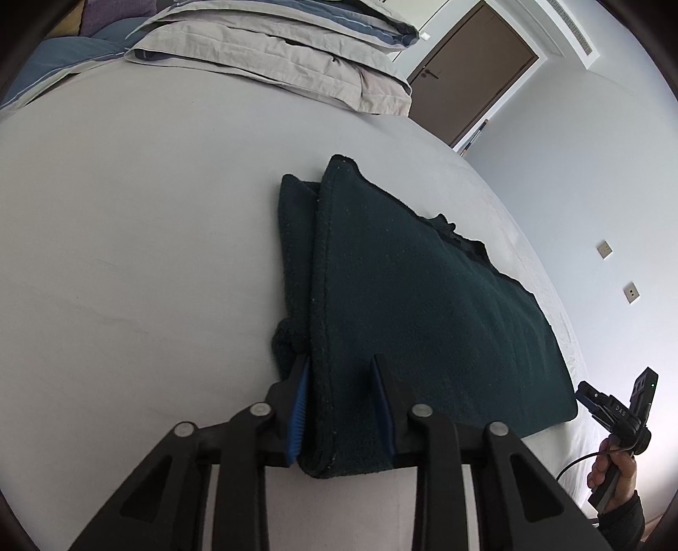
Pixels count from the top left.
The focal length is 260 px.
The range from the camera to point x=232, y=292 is 139 millimetres.
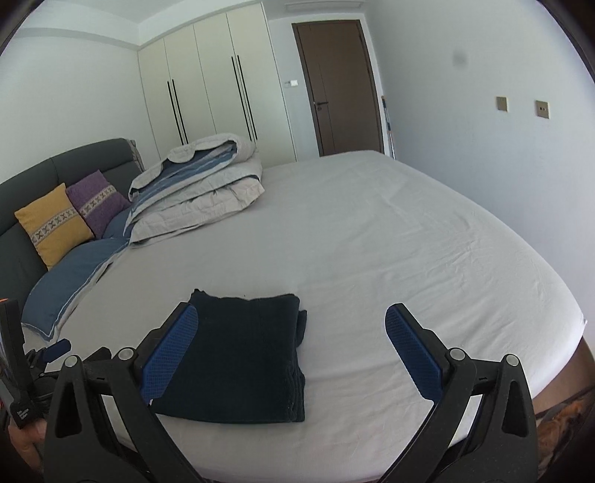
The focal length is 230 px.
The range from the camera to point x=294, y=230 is 688 millimetres.
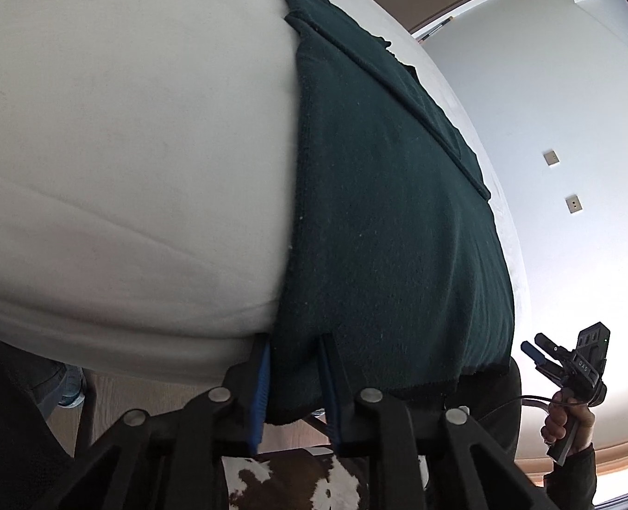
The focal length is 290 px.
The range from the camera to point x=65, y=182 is 66 millimetres.
